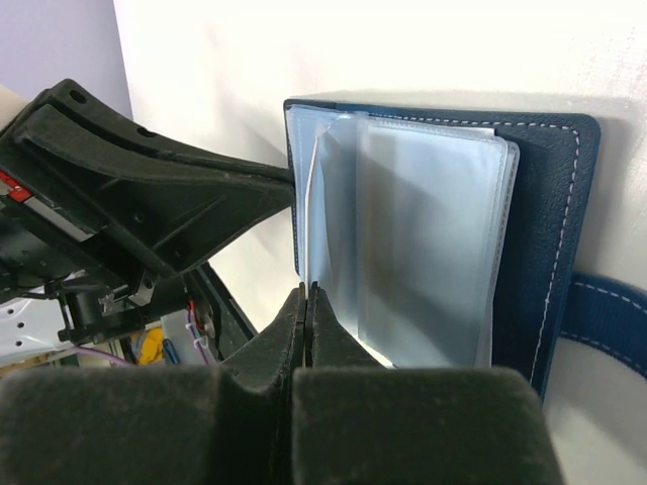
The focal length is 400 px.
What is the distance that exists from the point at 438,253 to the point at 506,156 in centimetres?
4.0

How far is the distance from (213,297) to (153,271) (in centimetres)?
25.0

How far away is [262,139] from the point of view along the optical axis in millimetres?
250

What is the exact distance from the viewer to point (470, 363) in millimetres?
134

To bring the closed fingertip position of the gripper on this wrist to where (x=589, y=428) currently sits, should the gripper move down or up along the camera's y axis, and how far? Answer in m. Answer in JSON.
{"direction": "down", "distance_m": 0.035}

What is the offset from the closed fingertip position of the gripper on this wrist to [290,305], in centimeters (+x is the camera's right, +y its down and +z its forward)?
(-0.5, -0.1, -2.6)

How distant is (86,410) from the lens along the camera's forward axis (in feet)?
0.11

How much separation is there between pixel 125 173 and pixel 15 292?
114mm

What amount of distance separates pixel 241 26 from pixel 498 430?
10.22 inches

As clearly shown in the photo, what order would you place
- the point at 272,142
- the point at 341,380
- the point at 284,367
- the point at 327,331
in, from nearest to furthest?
the point at 341,380 → the point at 284,367 → the point at 327,331 → the point at 272,142

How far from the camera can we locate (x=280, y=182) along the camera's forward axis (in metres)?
0.21

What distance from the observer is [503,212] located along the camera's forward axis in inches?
4.37

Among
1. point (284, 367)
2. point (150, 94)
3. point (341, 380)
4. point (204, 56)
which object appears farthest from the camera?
point (150, 94)

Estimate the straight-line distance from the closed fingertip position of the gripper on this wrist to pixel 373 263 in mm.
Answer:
32

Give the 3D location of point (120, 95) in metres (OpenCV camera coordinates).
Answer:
(-0.328, -0.238, 0.627)

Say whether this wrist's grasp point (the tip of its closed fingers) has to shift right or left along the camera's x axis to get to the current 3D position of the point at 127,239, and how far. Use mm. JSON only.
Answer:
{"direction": "left", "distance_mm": 91}

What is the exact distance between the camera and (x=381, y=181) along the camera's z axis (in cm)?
14.8

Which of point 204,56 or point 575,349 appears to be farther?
point 204,56

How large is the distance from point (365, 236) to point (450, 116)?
0.06 metres

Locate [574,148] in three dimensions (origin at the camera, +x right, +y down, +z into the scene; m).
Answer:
(0.062, -0.024, 0.097)

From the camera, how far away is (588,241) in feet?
0.34

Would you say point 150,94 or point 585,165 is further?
point 150,94

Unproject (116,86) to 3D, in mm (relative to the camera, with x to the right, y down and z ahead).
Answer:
(-330, -249, 618)

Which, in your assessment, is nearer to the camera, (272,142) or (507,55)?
(507,55)

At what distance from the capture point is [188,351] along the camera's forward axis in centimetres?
69.0

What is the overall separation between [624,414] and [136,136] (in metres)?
0.22

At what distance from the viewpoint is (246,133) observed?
268 millimetres
